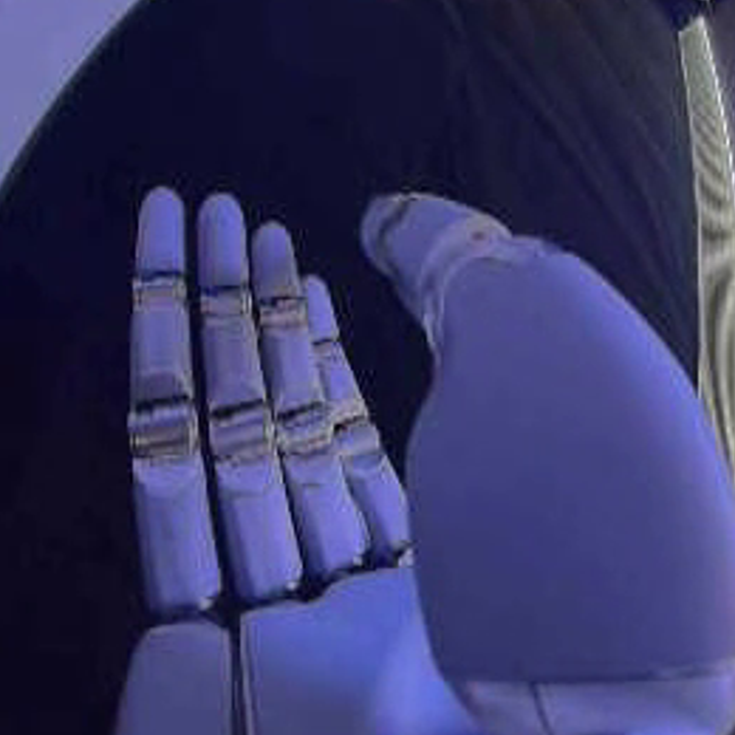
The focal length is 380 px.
<question>Checking: how far is pixel [583, 213] from my camera right now, in centimeters? Return JSON.</question>
<answer>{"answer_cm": 95.0}</answer>
<question>What's the depth of pixel [592, 86] in this frame, in centimeters? Return JSON.</question>
<answer>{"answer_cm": 102.3}</answer>
<question>What's the depth of pixel [660, 38] in this frame, in centimeters? Return JSON.</question>
<answer>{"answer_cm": 142.4}</answer>
<question>Using depth, how far is pixel [725, 264] from pixel [583, 213], in centimeters? Return JSON.</question>
<answer>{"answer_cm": 114.2}</answer>
<question>Please compute the straight-line distance between pixel [694, 216] and pixel [643, 173]. Report lengths in centimeters. Return JSON.</question>
<answer>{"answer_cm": 63.6}</answer>
<question>How do pixel [694, 216] and pixel [643, 173] compare, which is closer to the camera? Return JSON.</question>
<answer>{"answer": "pixel [643, 173]"}</answer>
<question>If you measured straight from pixel [660, 38] to pixel [515, 9] with a ruler, what would you get, in centimeters? Return JSON.</question>
<answer>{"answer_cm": 152.4}</answer>
<question>Ranking pixel [515, 9] and pixel [725, 264] by distance from the camera, which comes out farther? Return JSON.</question>
<answer>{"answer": "pixel [725, 264]"}</answer>
